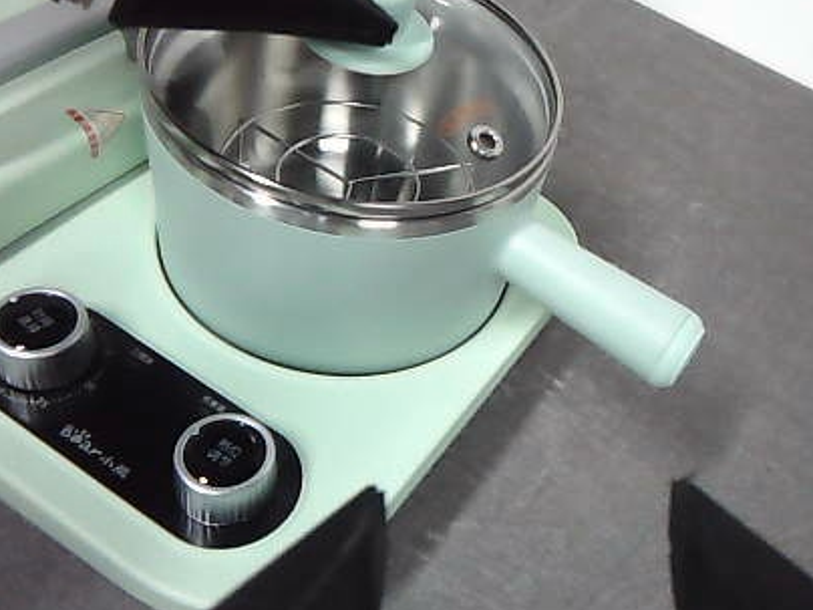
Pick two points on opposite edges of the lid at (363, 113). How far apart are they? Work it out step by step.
Real size ≈ 14.6 cm
Edges: (178, 156), (551, 70)
Size in pixels = sqrt((551 - 178)^2 + (156 - 70)^2) = 383 px
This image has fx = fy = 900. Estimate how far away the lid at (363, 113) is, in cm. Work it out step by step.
Distance = focal length * real size / size in pixels = 900 * 14.6 / 383 = 34.3 cm
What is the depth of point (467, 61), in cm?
37.5
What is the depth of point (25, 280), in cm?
35.4
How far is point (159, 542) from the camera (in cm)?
30.1
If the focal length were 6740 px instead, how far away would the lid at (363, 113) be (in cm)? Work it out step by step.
Distance = focal length * real size / size in pixels = 6740 * 14.6 / 383 = 256.9 cm
